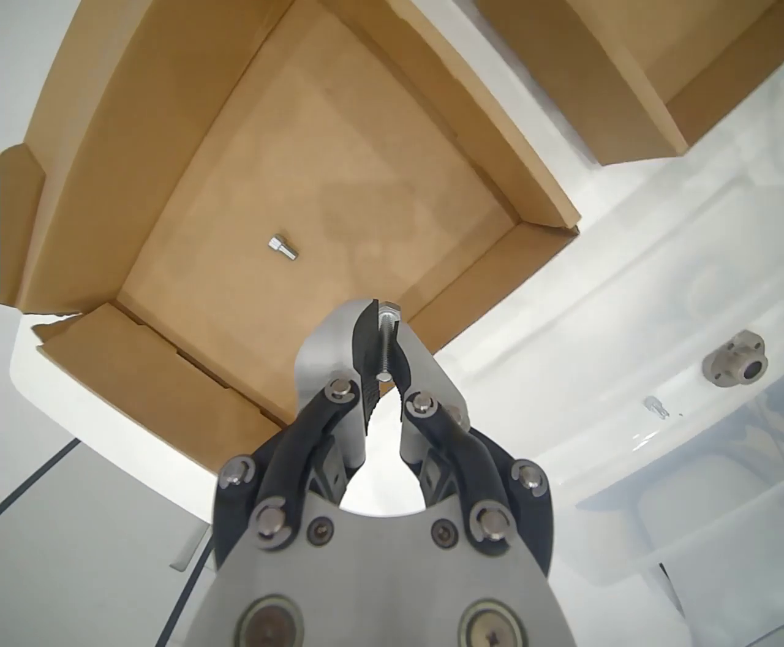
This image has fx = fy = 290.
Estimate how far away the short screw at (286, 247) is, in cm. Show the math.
True size ~ 2.2 cm
Opposite edges: (271, 239), (297, 254)
Size in pixels = sqrt((297 - 271)**2 + (254 - 239)**2) = 30 px
Depth = focal length * true size / size in pixels = 290 * 2.2 / 30 = 21.3 cm
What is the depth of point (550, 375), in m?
0.263
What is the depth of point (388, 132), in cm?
19.1
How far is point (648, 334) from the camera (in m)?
0.240
